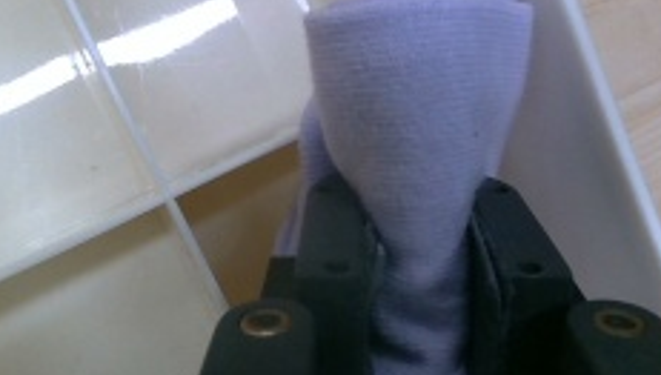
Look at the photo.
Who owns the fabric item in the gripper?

The photo can't tell me that.

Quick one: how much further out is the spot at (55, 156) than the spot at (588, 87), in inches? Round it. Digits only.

2

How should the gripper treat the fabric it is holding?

Keep a gentle, steady grip and lift it slowly so that it doesn't slip or snag.

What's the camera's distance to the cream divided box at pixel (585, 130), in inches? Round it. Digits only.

4

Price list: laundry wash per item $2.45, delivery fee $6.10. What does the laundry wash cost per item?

The laundry wash costs $2.45 per item.

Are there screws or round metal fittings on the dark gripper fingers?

Yes, each side of the dark gripper has a round brass-coloured fitting.

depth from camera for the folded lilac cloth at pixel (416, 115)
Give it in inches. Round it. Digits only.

3

